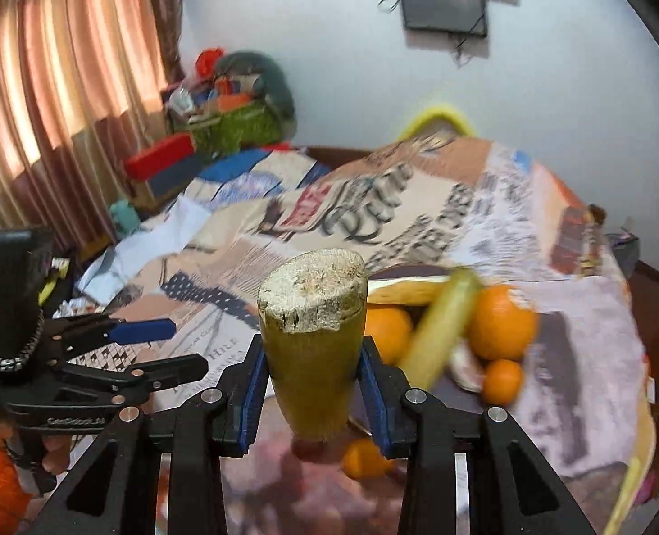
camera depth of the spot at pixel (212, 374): 222 mm
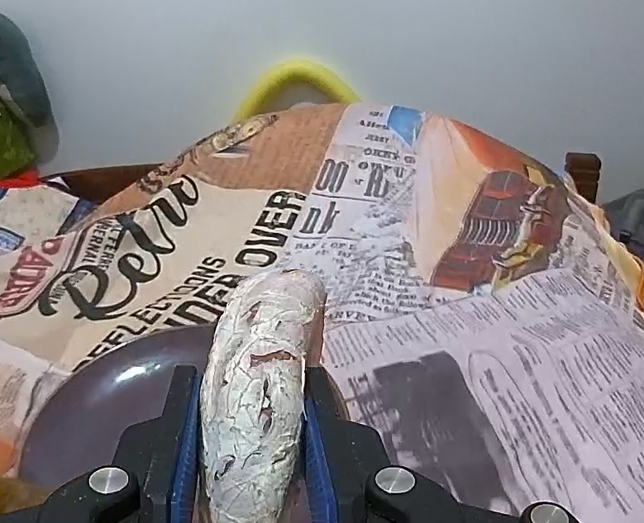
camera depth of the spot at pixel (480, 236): 479 mm
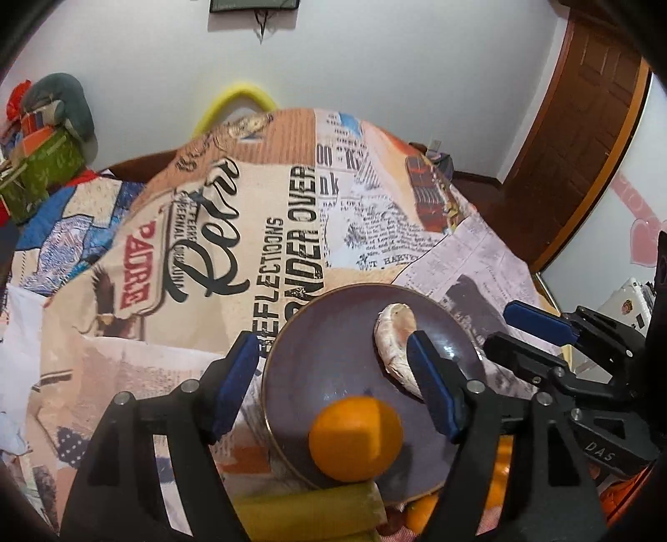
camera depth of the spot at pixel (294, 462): 138 mm
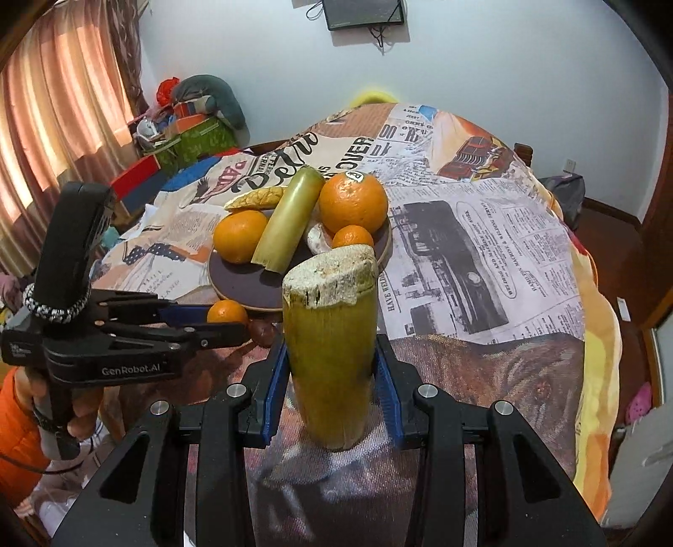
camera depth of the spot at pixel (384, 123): 513 mm
